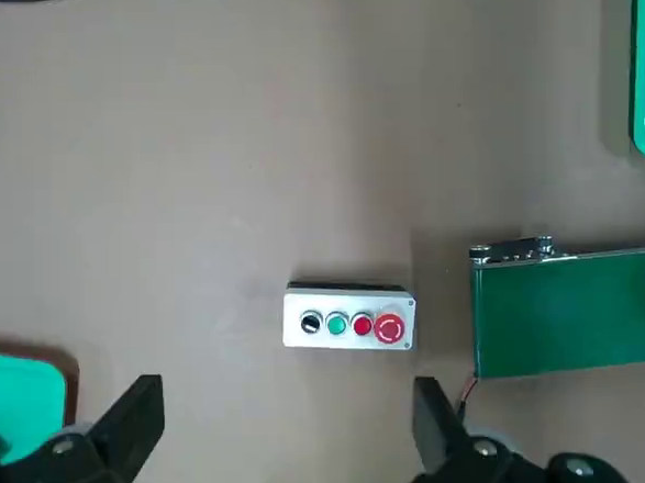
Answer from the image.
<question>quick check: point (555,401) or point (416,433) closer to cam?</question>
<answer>Point (416,433).</answer>
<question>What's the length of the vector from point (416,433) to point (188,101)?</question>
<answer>Around 54.9 cm.</answer>
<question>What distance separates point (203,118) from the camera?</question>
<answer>Around 57.7 cm.</answer>
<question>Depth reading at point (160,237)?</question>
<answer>Around 59.6 cm.</answer>
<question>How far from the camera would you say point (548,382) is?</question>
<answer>Around 64.6 cm.</answer>
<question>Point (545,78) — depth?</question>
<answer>Around 58.6 cm.</answer>
